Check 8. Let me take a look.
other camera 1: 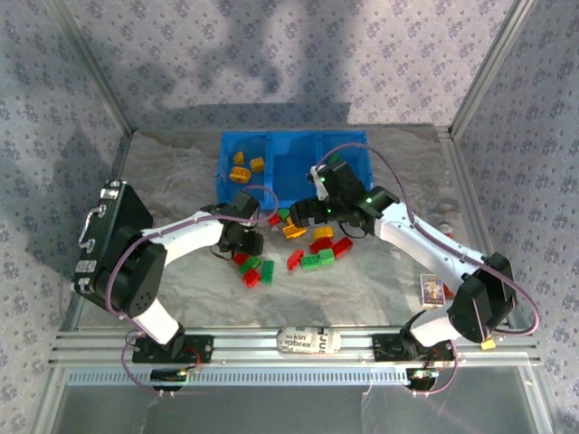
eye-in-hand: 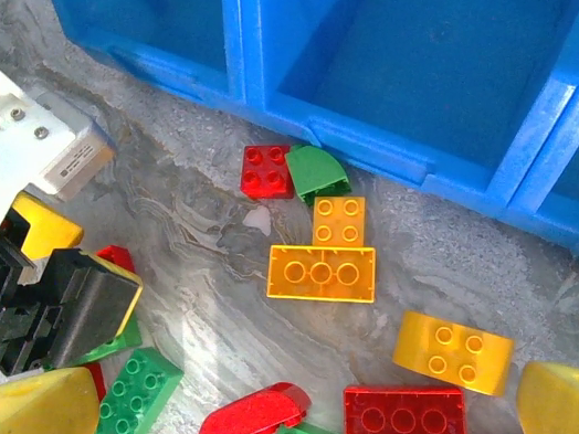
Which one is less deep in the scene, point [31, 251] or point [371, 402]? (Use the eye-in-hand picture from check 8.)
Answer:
point [371, 402]
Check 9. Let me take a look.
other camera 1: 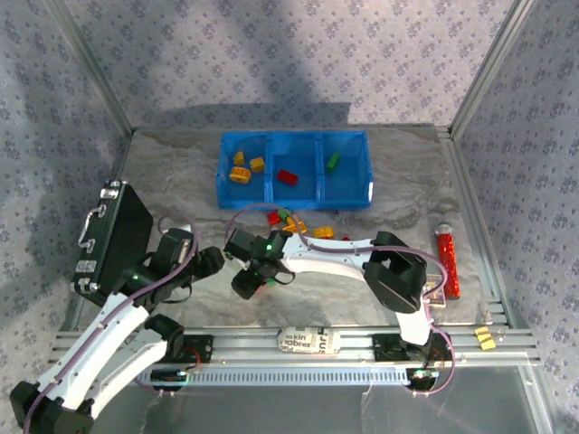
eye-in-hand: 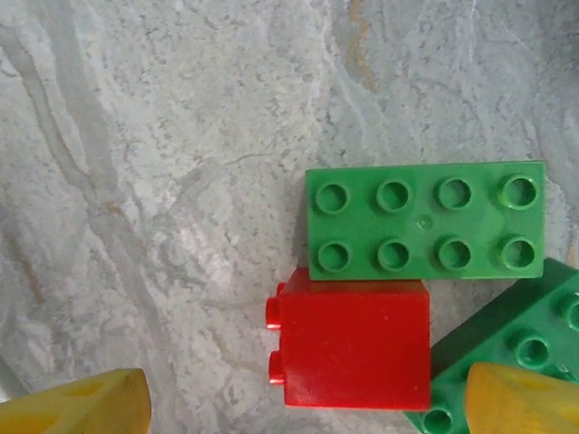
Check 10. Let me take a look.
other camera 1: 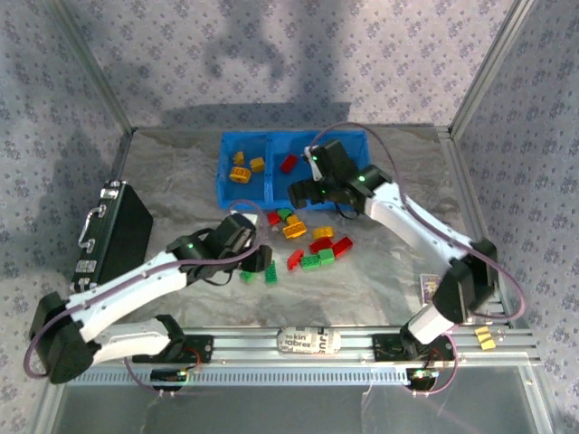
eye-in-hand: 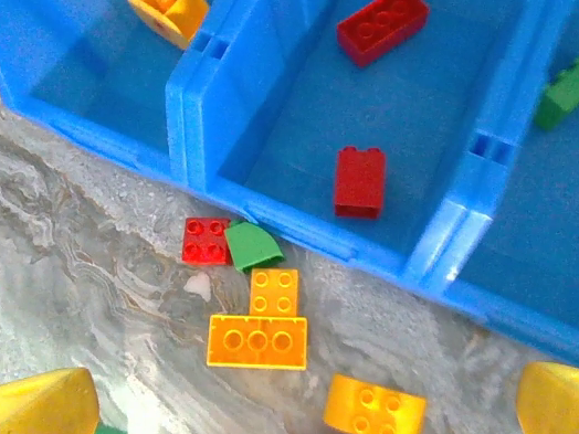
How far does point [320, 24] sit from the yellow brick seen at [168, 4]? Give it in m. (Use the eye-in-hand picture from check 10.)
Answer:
0.117 m
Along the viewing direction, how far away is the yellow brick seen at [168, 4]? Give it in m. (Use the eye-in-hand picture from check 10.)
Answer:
0.330 m
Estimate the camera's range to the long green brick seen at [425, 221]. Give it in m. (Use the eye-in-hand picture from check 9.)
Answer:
0.115 m
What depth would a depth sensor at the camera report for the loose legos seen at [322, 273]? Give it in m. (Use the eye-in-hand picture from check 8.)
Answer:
0.258 m
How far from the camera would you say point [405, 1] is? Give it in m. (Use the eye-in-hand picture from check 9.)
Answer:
0.129 m
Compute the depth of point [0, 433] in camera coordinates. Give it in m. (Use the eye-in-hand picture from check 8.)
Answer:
0.067 m
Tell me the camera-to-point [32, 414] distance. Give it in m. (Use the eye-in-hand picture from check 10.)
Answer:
0.075 m
